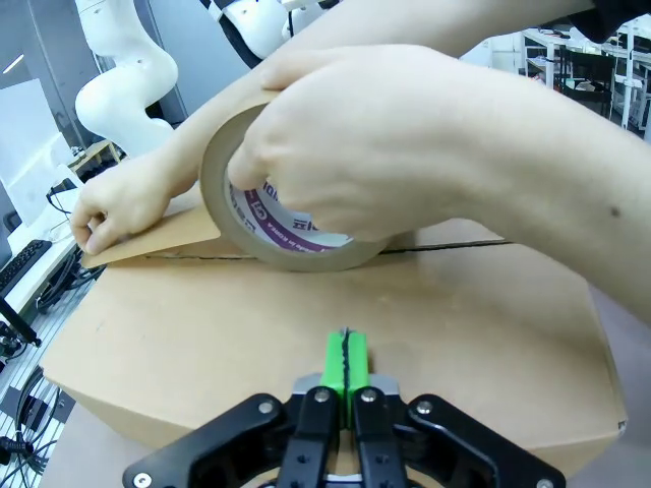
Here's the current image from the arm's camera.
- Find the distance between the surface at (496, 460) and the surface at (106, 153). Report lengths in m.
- 3.41 m
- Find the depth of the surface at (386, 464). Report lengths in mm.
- 75 mm
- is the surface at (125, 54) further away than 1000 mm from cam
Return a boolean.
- False
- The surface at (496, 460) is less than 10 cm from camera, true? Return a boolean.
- True
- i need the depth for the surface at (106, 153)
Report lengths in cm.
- 270 cm
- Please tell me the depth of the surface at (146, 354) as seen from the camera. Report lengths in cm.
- 19 cm
